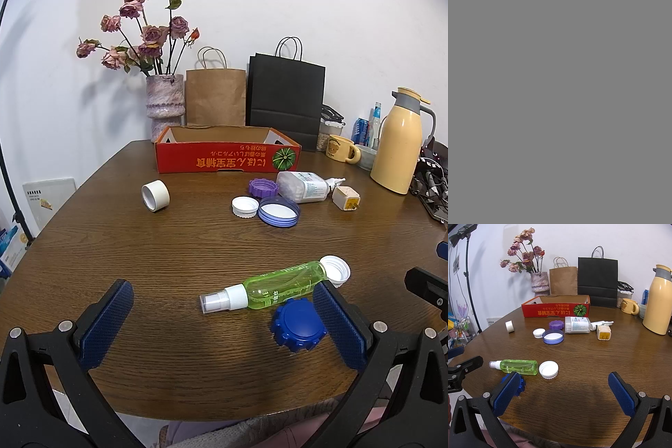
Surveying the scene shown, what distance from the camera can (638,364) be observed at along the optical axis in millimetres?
202

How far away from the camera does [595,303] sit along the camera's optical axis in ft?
2.022

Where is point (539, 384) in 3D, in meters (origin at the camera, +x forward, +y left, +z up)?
(0.191, 0.041, -0.094)

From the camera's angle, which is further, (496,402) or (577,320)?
(577,320)

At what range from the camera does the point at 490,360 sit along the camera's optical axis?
0.257m

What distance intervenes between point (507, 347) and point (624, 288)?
684mm

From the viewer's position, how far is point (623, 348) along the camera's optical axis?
0.854 ft

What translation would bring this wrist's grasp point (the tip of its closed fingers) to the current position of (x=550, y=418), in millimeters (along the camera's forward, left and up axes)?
(1, 23, -88)

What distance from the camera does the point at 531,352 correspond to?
276 millimetres

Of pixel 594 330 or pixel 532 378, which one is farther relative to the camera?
pixel 594 330

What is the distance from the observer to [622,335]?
319 millimetres

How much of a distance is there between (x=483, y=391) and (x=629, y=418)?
29.6 centimetres

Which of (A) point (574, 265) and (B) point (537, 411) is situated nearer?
(B) point (537, 411)

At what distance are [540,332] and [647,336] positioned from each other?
1.304 ft

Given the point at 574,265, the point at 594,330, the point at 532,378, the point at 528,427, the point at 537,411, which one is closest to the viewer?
the point at 528,427

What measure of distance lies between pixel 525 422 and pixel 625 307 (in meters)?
0.654

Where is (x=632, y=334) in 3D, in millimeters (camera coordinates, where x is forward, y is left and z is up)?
(322, -264, 10)

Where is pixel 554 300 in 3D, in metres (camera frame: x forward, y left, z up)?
(0.652, 0.034, 0.232)

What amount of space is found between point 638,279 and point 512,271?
2.825 ft

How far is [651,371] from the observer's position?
17.5 centimetres

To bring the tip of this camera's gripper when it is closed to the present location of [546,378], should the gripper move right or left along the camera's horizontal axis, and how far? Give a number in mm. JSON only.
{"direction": "left", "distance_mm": 35}

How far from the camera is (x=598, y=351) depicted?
0.263 meters

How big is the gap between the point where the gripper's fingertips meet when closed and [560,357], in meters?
0.128

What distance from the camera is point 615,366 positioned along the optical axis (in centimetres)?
21.2

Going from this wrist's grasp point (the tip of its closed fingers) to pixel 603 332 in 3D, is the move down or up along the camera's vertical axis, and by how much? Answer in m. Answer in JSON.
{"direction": "up", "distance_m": 0.052}

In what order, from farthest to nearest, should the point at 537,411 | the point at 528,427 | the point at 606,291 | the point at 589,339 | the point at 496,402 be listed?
the point at 606,291 > the point at 589,339 > the point at 537,411 > the point at 528,427 > the point at 496,402

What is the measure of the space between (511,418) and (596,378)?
180 millimetres
